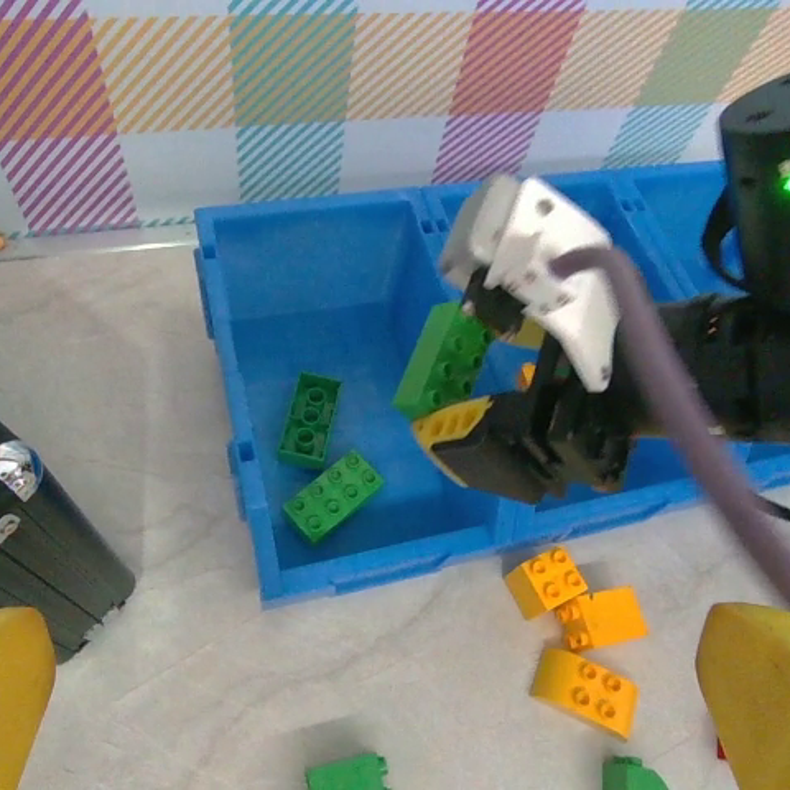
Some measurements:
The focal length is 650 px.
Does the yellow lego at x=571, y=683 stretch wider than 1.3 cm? yes
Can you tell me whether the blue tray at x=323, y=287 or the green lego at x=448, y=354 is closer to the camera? green lego
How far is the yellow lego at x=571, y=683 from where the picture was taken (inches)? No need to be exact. 15
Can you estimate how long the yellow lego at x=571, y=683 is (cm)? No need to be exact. 6
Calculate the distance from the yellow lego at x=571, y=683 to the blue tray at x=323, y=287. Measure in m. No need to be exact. 0.32
